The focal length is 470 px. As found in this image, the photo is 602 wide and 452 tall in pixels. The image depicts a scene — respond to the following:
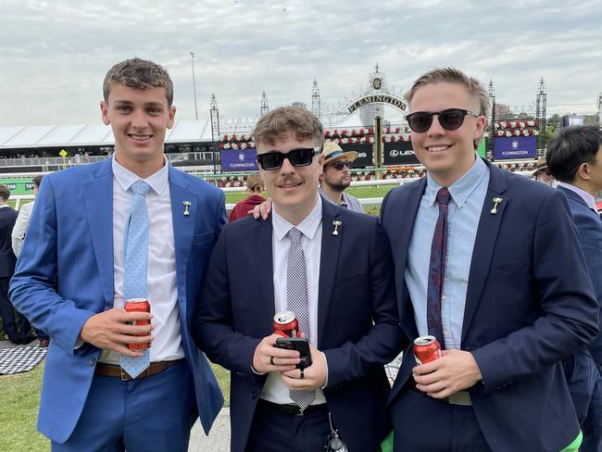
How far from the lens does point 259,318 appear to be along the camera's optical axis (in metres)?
2.10

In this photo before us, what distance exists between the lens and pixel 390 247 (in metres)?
2.20

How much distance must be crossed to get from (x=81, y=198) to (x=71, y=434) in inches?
42.4

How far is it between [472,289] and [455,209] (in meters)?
0.36

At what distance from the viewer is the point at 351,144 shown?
22875mm

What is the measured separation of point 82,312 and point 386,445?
152 centimetres

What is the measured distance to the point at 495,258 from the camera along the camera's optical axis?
1.85 metres

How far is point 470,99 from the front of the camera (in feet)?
6.71

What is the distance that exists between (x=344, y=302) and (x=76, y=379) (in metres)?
1.26

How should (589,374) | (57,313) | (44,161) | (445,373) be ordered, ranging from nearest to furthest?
(445,373) → (57,313) → (589,374) → (44,161)

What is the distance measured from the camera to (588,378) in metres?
2.54

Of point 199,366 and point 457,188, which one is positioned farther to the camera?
point 199,366

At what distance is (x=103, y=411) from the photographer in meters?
2.16

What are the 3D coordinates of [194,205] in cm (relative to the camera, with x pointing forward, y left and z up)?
(241, 54, 11)

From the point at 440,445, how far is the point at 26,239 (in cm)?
208

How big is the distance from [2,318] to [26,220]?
162 centimetres

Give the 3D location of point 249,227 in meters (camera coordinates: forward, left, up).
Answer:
(2.24, 0.24, -0.01)

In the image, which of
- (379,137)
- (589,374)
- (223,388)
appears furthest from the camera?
(379,137)

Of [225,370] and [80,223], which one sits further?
[225,370]

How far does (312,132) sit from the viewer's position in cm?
211

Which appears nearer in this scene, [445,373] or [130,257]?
[445,373]

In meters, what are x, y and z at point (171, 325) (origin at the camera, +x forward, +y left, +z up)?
(2.30, 0.63, -0.48)

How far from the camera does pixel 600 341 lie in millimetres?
2521
